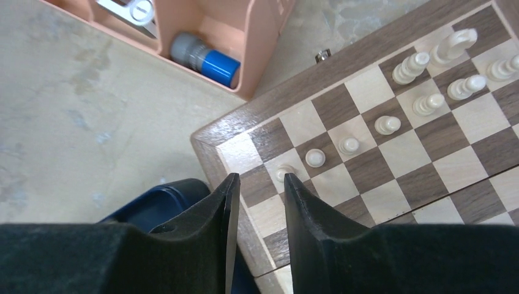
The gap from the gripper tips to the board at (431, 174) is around 6 inches.
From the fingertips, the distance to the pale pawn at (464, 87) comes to 6 inches.
